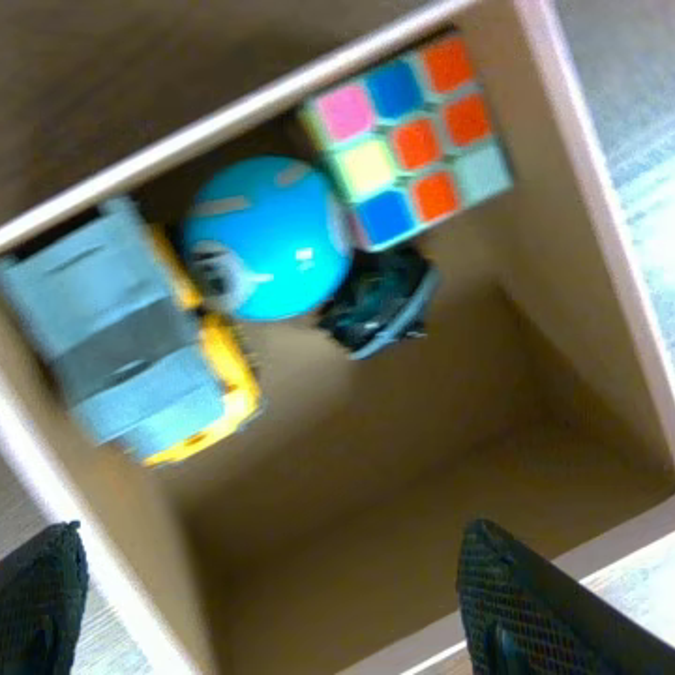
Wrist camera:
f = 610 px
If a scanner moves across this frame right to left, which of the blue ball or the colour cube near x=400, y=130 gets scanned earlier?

the colour cube

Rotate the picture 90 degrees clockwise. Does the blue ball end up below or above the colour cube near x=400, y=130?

above

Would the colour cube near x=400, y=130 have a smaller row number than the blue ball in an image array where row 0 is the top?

yes

